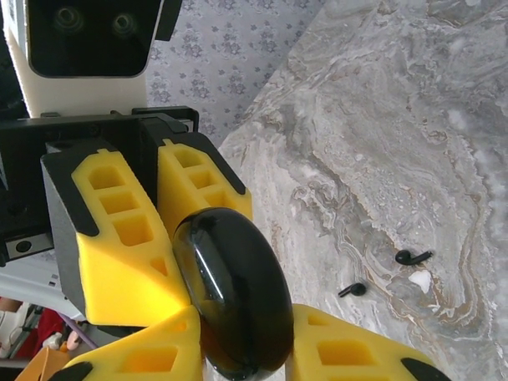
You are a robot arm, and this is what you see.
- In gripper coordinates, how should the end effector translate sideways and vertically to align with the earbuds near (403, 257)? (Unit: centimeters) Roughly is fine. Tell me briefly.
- It's 16 centimeters right and 12 centimeters down.
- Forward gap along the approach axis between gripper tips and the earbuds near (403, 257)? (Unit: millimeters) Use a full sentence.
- Counting only the direction the gripper points, the earbuds near (403, 257) is ahead of the jaw tips by 192 millimeters.
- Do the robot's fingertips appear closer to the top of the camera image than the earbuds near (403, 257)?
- No.
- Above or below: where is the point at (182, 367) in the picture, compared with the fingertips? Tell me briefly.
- In the picture, the point at (182, 367) is below the fingertips.
